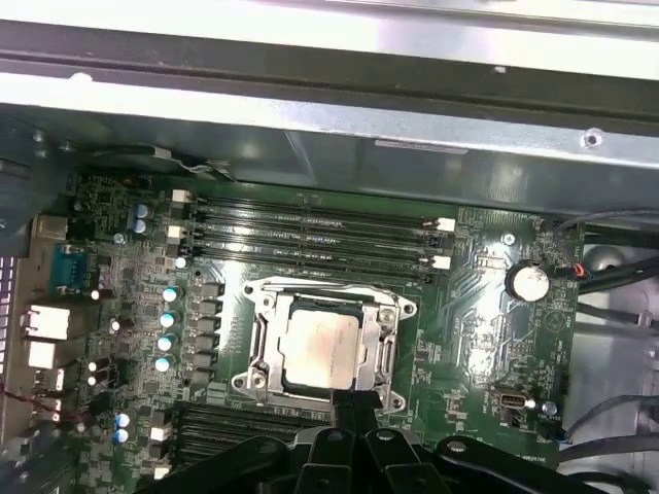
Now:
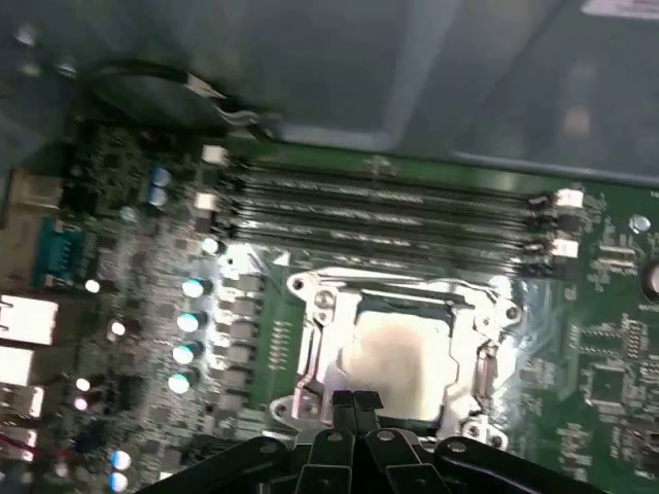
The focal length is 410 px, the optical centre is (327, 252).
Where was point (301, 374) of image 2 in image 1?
[252, 356]
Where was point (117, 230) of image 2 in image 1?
[112, 250]
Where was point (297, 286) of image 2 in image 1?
[248, 291]
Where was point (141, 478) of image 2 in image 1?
[139, 433]
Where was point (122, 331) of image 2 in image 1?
[117, 328]
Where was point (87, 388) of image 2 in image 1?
[95, 369]
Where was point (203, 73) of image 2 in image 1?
[165, 144]
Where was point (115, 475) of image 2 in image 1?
[120, 431]
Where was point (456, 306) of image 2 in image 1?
[366, 304]
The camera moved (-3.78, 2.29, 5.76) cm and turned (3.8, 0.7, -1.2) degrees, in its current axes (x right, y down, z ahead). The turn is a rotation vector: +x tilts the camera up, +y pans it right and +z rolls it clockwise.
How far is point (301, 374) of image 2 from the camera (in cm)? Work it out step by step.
Match in image 1: (252, 356)
Lens distortion: small
Without the rotation = (252, 356) rotated by (-3.8, -0.7, 1.2) degrees = (243, 384)
Parallax in x = 243 − 301 = -58 px
Pixels from centre = 243 − 327 = -84 px
Depth = (focal length × move right − pixels from centre × move ahead) ÷ parallax = (410 × (-3.78) − (-84) × 5.76) ÷ (-58) = (-1549.8 − (-483.84)) ÷ (-58) = -1065.96 ÷ (-58) = 18.4 cm
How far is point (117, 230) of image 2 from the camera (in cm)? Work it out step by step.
Match in image 1: (112, 250)
Lens distortion: small
Without the rotation = (112, 250) rotated by (-3.8, -0.7, 1.2) degrees = (105, 273)
Parallax in y = 273 − 230 = 43 px
Pixels from centre = 273 − 252 = 21 px
Depth = (focal length × move down − pixels from centre × move ahead) ÷ parallax = (410 × 2.29 − 21 × 5.76) ÷ 43 = (938.9 − 120.96) ÷ 43 = 817.94 ÷ 43 = 19.0 cm
